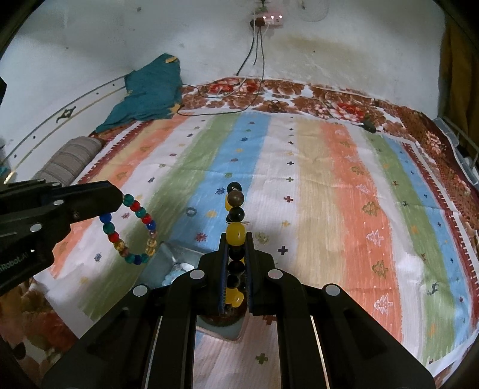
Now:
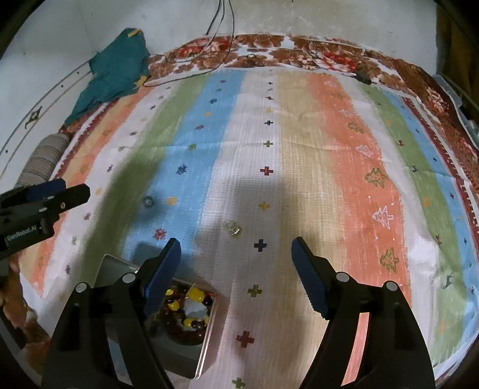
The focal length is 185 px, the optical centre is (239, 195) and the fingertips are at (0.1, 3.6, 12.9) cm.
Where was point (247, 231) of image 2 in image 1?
[272, 240]
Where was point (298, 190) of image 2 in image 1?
[311, 215]
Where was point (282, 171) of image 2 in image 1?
[299, 200]
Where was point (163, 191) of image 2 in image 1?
[204, 206]
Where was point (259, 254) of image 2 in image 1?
[281, 257]
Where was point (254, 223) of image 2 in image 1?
[278, 235]
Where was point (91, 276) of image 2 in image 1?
[128, 266]
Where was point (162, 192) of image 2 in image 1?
[202, 206]
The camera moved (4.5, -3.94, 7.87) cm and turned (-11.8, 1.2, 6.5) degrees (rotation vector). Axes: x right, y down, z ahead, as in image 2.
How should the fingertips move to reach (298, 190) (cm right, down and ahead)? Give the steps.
In image 1: (311, 215)
Lens distortion: small
With the camera's turn undone = (311, 215) rotated by (11.8, -1.2, -6.5) degrees = (306, 169)
Disparity in y = 169 - 190 = -21 px
Pixels from centre = 169 - 195 = -26 px
Depth = (focal length · move down - pixels from centre · move ahead) / disparity = (185 · (-3.94) - (-26) · 7.87) / (-21) = (-728.9 - (-204.62)) / (-21) = -524.28 / (-21) = 25.0 cm
Right of the camera ≈ 8.4 cm
Down from the camera ≈ -0.7 cm
From the fingertips = (right, down, depth) - fingertips = (8.4, -0.7, 25.0) - (0.1, 3.6, 12.9) = (8.3, -4.3, 12.1) cm
Between the fingers? no
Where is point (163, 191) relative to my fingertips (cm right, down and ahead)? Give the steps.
In image 1: (204, 206)
Lens distortion: too large to triangulate
Depth ≈ 28.5 cm
Right of the camera ≈ -12.4 cm
Down from the camera ≈ -0.6 cm
From the fingertips = (right, down, depth) - fingertips = (-12.4, -0.6, 28.5) - (0.1, 3.6, 12.9) = (-12.5, -4.2, 15.6) cm
Between the fingers? no
